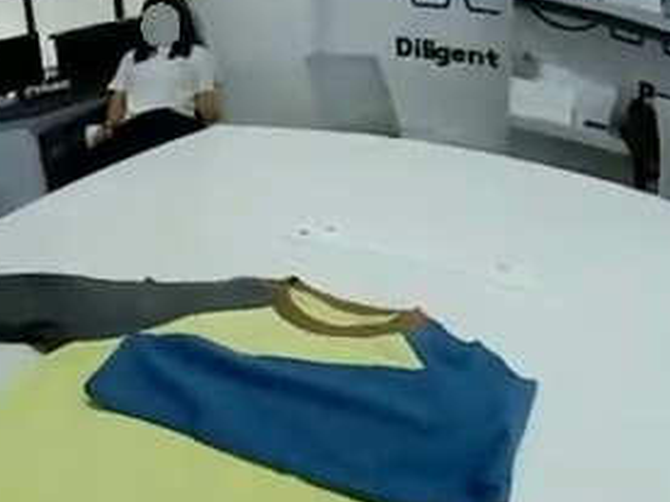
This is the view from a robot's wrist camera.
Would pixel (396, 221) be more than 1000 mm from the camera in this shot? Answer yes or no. No.
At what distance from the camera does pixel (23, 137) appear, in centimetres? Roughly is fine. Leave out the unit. 188
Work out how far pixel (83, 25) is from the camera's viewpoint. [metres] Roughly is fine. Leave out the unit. 3.48
